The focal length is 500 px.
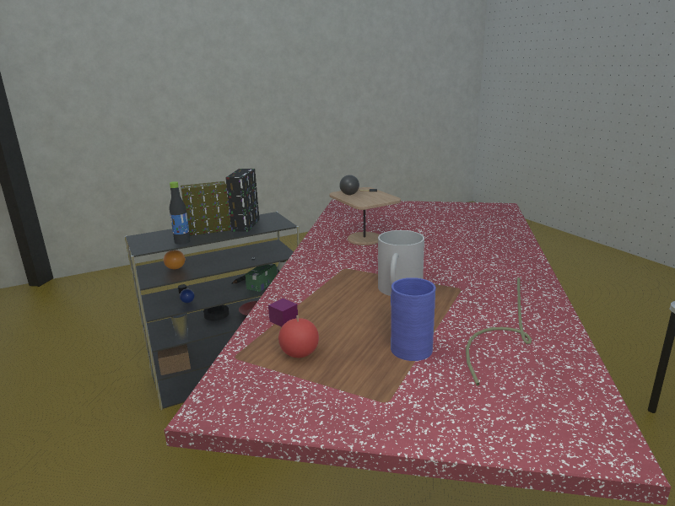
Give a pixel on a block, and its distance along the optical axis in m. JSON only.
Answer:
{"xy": [282, 311], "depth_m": 0.856}

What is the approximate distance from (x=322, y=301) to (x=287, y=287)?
102mm

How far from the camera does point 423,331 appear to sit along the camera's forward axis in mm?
746

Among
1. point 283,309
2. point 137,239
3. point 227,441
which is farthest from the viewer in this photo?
point 137,239

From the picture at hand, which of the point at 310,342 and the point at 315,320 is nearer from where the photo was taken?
the point at 310,342

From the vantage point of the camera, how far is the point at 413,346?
752mm

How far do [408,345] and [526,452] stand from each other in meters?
0.226

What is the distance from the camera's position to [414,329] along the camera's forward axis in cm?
74.2

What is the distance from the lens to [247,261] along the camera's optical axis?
2055 millimetres

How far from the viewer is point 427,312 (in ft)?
2.417

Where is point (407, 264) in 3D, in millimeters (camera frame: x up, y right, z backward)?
(-22, 131, -941)

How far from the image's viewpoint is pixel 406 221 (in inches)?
55.52

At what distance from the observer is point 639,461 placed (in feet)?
1.848

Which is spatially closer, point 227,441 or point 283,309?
point 227,441

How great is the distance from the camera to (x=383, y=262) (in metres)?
0.959

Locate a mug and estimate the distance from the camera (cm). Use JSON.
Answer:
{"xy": [413, 318], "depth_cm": 73.5}

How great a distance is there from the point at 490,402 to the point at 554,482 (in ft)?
0.423

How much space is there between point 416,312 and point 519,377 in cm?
17.3

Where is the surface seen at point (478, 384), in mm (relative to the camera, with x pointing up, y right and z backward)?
(-185, 199, -702)
